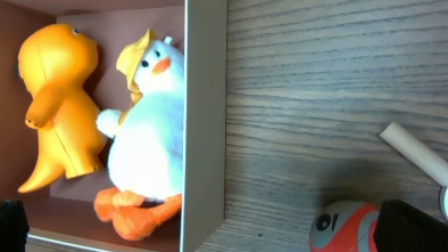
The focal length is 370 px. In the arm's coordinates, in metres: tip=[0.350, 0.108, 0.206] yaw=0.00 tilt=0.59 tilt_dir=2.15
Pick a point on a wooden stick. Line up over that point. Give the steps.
Wooden stick: pixel (412, 148)
Where the gripper would land: (288, 142)
Gap right in the picture ≈ 0.085 m
Gap up in the picture ≈ 0.001 m
Picture right, in the arm's axes = (cos(yaw), sin(yaw)) = (cos(0.00), sin(0.00)) = (1.000, 0.000)
Picture up, in the arm's axes = (-sin(yaw), cos(yaw)) = (0.000, 1.000)
Move = gap right × picture right + gap up × picture up = 0.085 × (1.000, 0.000) + 0.001 × (0.000, 1.000) = (0.085, 0.001) m
Target = tip + move = (0.350, 0.108) + (0.085, 0.001) = (0.435, 0.109) m
Distance to move = √(0.085² + 0.001²) = 0.085 m
Lined up to begin with (within 0.02 m)? 0.085 ≥ 0.02, so no
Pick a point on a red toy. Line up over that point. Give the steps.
Red toy: pixel (343, 225)
Where the gripper would land: (288, 142)
Gap right in the picture ≈ 0.039 m
Gap up in the picture ≈ -0.045 m
Picture right, in the arm's axes = (cos(yaw), sin(yaw)) = (cos(0.00), sin(0.00)) = (1.000, 0.000)
Picture up, in the arm's axes = (-sin(yaw), cos(yaw)) = (0.000, 1.000)
Move = gap right × picture right + gap up × picture up = 0.039 × (1.000, 0.000) + (-0.045) × (0.000, 1.000) = (0.039, -0.045) m
Target = tip + move = (0.350, 0.108) + (0.039, -0.045) = (0.389, 0.063) m
Distance to move = √(0.039² + (-0.045)²) = 0.060 m
Lined up to begin with (within 0.02 m)? 0.060 ≥ 0.02, so no
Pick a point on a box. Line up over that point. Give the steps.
Box: pixel (114, 5)
Where the gripper would land: (288, 142)
Gap right in the picture ≈ -0.153 m
Gap up in the picture ≈ 0.120 m
Picture right, in the arm's axes = (cos(yaw), sin(yaw)) = (cos(0.00), sin(0.00)) = (1.000, 0.000)
Picture up, in the arm's axes = (-sin(yaw), cos(yaw)) = (0.000, 1.000)
Move = gap right × picture right + gap up × picture up = -0.153 × (1.000, 0.000) + 0.120 × (0.000, 1.000) = (-0.153, 0.120) m
Target = tip + move = (0.350, 0.108) + (-0.153, 0.120) = (0.197, 0.228) m
Distance to move = √((-0.153)² + 0.120²) = 0.194 m
Lined up to begin with (within 0.02 m)? 0.194 ≥ 0.02, so no
